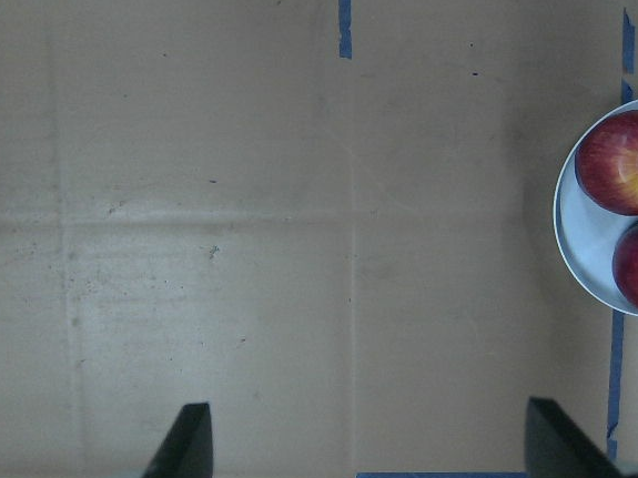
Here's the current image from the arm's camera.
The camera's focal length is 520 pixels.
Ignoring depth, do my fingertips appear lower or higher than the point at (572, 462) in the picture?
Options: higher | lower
higher
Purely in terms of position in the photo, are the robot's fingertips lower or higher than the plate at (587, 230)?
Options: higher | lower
lower
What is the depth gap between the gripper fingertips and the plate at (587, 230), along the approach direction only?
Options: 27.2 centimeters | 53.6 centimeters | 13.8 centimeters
27.2 centimeters
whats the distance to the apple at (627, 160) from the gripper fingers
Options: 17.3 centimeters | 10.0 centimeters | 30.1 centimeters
30.1 centimeters
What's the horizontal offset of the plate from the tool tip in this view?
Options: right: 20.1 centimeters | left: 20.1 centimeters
right: 20.1 centimeters
